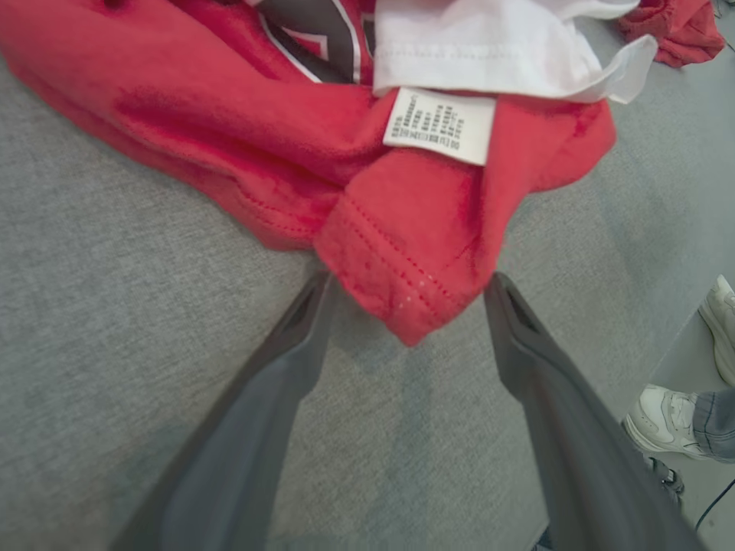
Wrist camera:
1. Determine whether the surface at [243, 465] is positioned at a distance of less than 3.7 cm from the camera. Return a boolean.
false
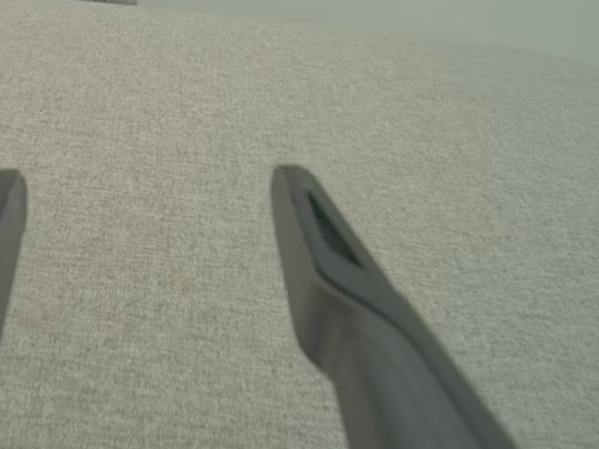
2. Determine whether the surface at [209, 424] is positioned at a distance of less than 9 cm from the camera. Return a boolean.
false
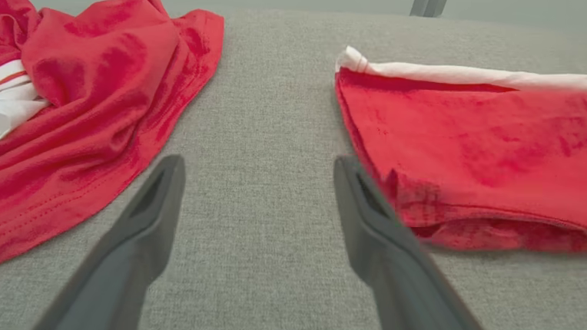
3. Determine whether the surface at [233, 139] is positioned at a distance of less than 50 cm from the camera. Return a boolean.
true
